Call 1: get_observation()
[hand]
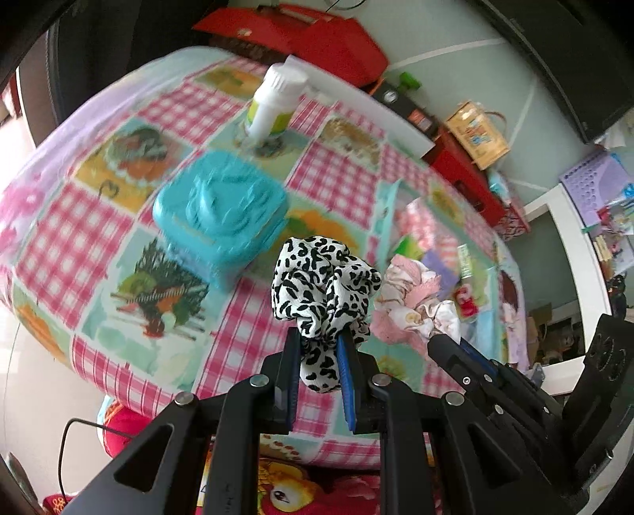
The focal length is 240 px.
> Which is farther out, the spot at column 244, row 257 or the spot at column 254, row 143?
spot at column 254, row 143
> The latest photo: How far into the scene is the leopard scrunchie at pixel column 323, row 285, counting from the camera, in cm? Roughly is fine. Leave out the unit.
12
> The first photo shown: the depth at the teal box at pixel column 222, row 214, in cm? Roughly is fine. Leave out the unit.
14
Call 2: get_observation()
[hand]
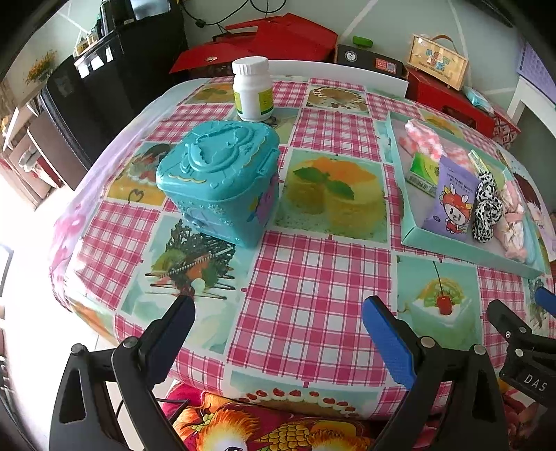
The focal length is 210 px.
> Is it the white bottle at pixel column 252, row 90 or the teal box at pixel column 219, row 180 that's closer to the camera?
teal box
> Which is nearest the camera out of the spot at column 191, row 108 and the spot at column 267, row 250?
spot at column 267, row 250
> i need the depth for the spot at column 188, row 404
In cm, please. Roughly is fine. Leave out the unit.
13
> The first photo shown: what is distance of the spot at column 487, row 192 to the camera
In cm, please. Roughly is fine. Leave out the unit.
57
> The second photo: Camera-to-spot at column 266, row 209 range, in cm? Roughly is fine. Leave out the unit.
18
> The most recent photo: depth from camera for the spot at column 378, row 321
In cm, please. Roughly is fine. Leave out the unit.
9
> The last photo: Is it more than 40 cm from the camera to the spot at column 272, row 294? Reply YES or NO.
NO
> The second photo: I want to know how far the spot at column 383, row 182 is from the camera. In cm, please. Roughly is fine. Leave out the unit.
22
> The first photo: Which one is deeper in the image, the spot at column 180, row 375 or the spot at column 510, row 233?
spot at column 510, row 233
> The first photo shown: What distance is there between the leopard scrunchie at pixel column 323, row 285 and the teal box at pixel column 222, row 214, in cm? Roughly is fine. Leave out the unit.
8
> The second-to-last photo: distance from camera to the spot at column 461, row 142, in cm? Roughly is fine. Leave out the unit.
58
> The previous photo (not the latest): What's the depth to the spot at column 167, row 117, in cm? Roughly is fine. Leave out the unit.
23
